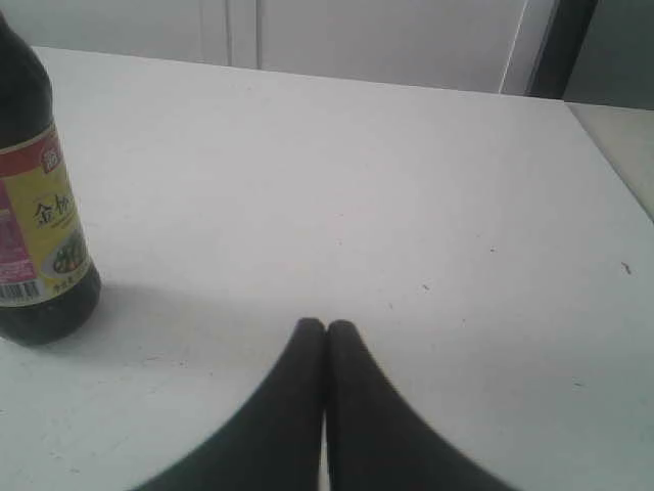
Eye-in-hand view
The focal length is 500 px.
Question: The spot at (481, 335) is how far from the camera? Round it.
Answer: From the viewpoint of this photo, the spot at (481, 335) is 0.34 m away.

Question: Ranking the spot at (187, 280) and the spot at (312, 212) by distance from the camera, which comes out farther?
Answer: Comparing the spot at (312, 212) and the spot at (187, 280), the more distant object is the spot at (312, 212).

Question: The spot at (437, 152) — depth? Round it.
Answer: In this image, the depth of the spot at (437, 152) is roughly 0.55 m.

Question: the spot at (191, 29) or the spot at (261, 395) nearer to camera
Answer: Between the spot at (261, 395) and the spot at (191, 29), the nearer to the camera turns out to be the spot at (261, 395).

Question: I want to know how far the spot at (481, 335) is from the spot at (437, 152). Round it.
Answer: distance from the spot at (481, 335) to the spot at (437, 152) is roughly 0.25 m

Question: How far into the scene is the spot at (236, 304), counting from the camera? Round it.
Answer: The camera is separated from the spot at (236, 304) by 0.35 m.

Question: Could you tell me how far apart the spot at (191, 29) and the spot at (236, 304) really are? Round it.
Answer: Between the spot at (191, 29) and the spot at (236, 304), the distance is 0.76 m.

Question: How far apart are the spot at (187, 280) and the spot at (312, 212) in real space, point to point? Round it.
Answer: The spot at (187, 280) and the spot at (312, 212) are 0.13 m apart.

